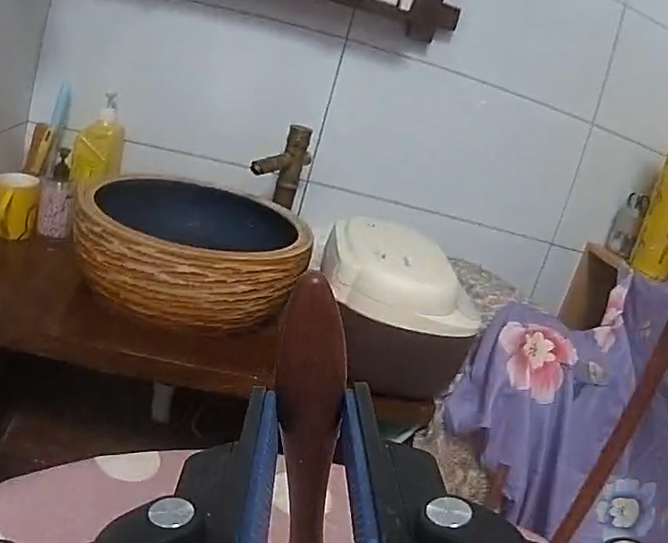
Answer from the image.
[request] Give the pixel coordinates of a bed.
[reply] bed not visible
[request] Any idea how far the spot at pixel column 511, row 79 is from the rice cooker at column 395, row 283? Give it in millimeters. Just the number.
[reply] 655
[request] Estimate the camera's range to the spot at pixel column 327, row 54. Give it in millimeters. Just the number.
[reply] 1078
